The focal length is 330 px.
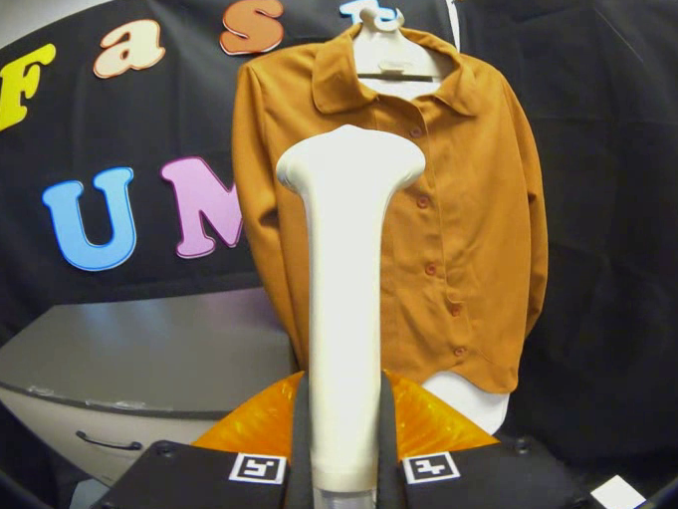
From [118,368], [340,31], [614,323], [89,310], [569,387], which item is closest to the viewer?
[118,368]

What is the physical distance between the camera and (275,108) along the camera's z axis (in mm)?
351

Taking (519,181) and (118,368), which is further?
(519,181)

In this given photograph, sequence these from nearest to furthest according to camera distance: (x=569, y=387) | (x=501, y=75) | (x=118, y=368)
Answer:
(x=118, y=368) → (x=501, y=75) → (x=569, y=387)

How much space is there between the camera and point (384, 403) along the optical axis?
0.109 meters

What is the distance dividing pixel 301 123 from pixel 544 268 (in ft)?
1.517

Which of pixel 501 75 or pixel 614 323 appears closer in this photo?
pixel 501 75

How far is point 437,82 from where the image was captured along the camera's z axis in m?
0.377

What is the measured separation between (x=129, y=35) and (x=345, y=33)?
32.17 inches

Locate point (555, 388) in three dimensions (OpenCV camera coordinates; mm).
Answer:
(651, 483, 751)

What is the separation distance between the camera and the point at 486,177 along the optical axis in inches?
15.93

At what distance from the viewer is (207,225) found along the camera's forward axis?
2.843 ft

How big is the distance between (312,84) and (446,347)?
17.75 inches

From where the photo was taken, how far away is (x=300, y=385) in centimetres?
12.4

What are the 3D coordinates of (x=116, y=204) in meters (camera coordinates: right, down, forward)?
(-0.626, -0.151, 0.753)

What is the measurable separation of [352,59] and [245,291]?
441 millimetres

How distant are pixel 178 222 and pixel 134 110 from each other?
40.6 centimetres

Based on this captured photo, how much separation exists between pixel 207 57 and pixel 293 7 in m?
0.348

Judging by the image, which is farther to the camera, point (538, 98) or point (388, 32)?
point (538, 98)

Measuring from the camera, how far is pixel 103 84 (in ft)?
2.057

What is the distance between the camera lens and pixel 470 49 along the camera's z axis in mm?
935

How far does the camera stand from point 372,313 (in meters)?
0.132

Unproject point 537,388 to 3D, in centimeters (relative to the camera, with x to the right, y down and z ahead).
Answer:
(63.1, 50.9, 82.4)
